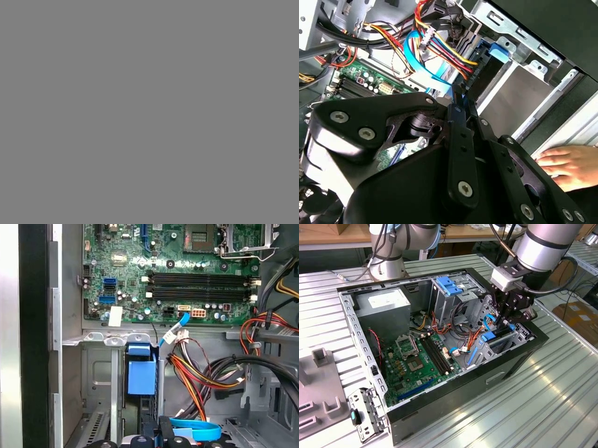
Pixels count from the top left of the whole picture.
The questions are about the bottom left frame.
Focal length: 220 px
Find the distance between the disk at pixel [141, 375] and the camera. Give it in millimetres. About 168 millimetres from the camera.
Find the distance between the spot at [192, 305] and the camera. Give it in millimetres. About 308 millimetres from the camera.
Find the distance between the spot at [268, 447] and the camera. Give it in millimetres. About 269 millimetres from the camera.
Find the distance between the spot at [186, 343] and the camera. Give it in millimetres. About 306 millimetres from the camera.
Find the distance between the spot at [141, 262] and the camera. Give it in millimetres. About 299 millimetres from the camera.
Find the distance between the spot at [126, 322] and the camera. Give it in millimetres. About 310 millimetres from the camera.
